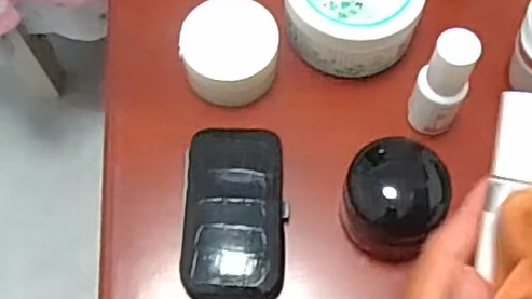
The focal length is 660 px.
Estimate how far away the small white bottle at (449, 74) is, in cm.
41.4
